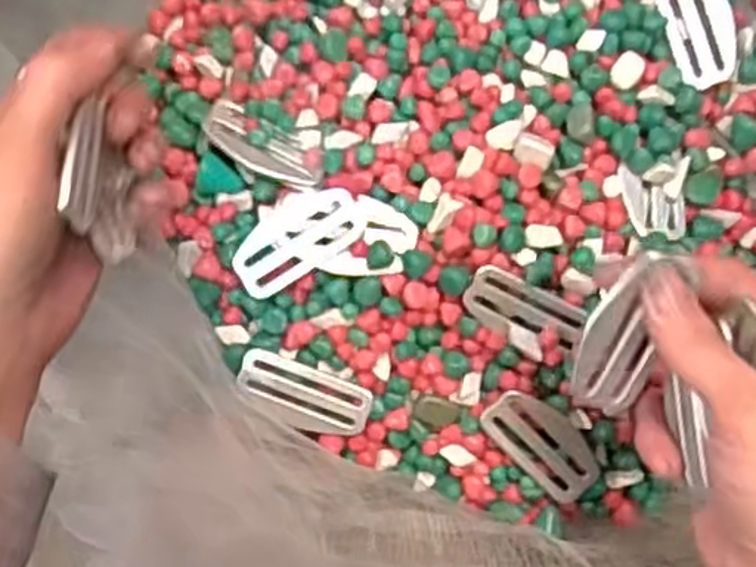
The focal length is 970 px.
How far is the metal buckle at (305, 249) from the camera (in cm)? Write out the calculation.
Endpoints: (236, 275), (358, 203)
True size ≈ 6.1 cm
Size in pixels = √((358 − 236)² + (275 − 203)²) = 142 px
Depth = focal length × true size ÷ size in pixels = 970 × 6.1 ÷ 142 = 41.7 cm
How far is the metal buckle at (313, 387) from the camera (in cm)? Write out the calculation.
Endpoints: (237, 374), (367, 420)
True size ≈ 6.2 cm
Size in pixels = √((367 − 237)² + (420 − 374)²) = 138 px
Depth = focal length × true size ÷ size in pixels = 970 × 6.2 ÷ 138 = 43.6 cm
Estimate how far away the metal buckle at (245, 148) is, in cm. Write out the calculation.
Endpoints: (209, 109), (315, 186)
True size ≈ 5.8 cm
Size in pixels = √((315 − 209)² + (186 − 109)²) = 131 px
Depth = focal length × true size ÷ size in pixels = 970 × 5.8 ÷ 131 = 42.9 cm
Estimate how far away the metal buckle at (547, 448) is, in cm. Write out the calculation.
Endpoints: (499, 397), (590, 488)
True size ≈ 5.7 cm
Size in pixels = √((590 − 499)² + (488 − 397)²) = 129 px
Depth = focal length × true size ÷ size in pixels = 970 × 5.7 ÷ 129 = 42.9 cm
